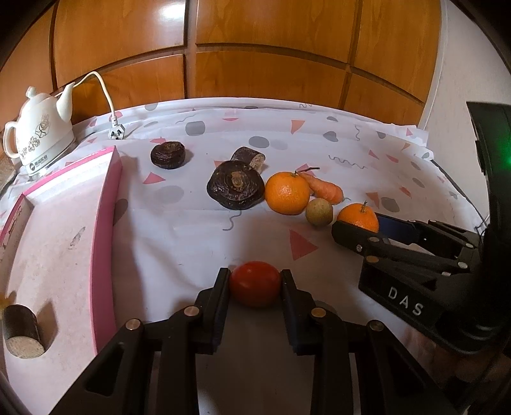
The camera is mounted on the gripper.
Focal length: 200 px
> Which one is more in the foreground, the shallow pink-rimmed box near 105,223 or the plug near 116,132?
the shallow pink-rimmed box
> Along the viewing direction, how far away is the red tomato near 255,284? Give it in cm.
about 10.3cm
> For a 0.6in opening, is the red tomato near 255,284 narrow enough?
no
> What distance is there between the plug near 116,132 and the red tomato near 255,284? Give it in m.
about 0.353m
